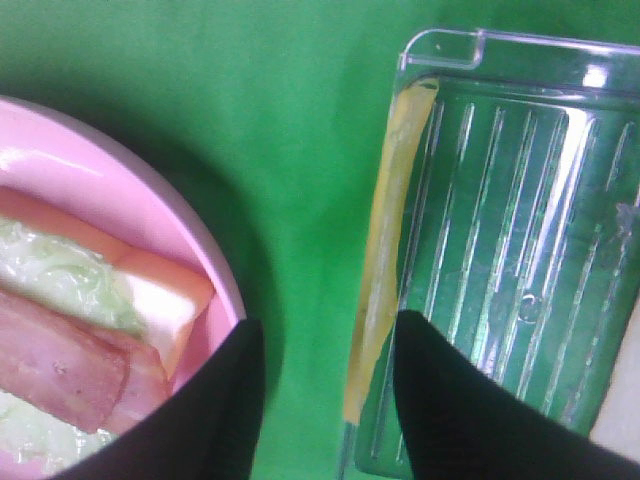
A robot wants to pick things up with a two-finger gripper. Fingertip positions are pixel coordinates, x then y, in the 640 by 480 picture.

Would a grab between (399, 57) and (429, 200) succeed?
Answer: No

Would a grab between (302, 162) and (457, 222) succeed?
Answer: Yes

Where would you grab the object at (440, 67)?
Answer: [[331, 191], [423, 223]]

